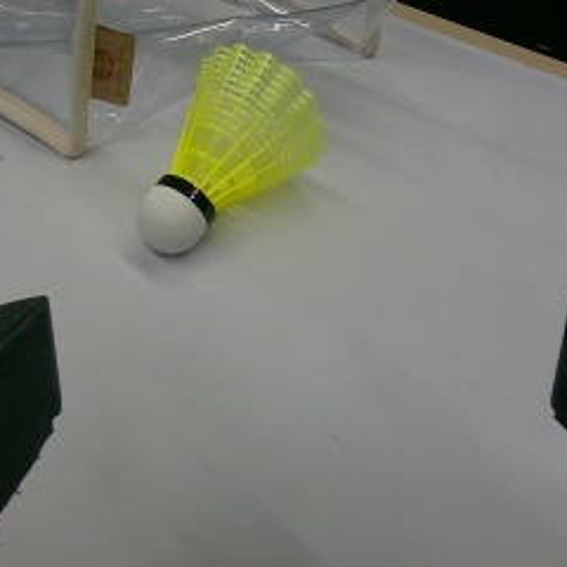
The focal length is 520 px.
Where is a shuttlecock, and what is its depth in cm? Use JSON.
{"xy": [235, 142], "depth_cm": 19.7}
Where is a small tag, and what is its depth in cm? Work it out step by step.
Location: (112, 50)
Opposite edges: (109, 102), (116, 31)
Apparent size = sqrt((116 - 109)^2 + (102 - 31)^2) = 71 px
Real size ≈ 3.0 cm
Depth = focal length * real size / apparent size = 520 * 3.0 / 71 = 22.0 cm
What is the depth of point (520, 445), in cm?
15.9
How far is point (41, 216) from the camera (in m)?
0.213
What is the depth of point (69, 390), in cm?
15.8
